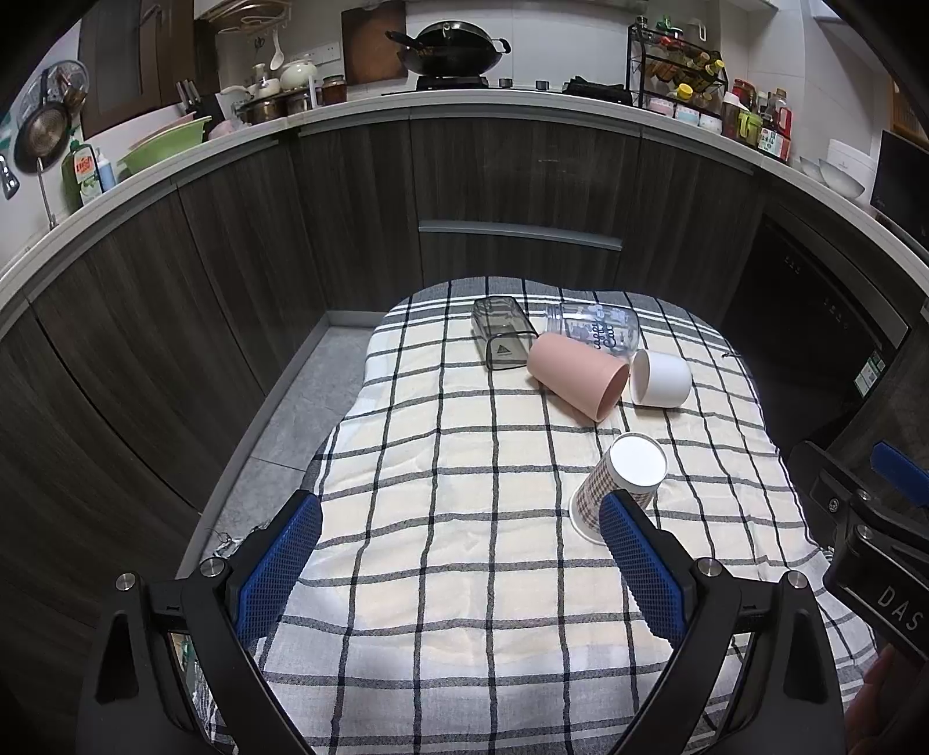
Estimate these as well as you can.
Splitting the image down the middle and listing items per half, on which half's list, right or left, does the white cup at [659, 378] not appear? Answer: Left
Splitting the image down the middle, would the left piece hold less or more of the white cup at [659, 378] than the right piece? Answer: Less
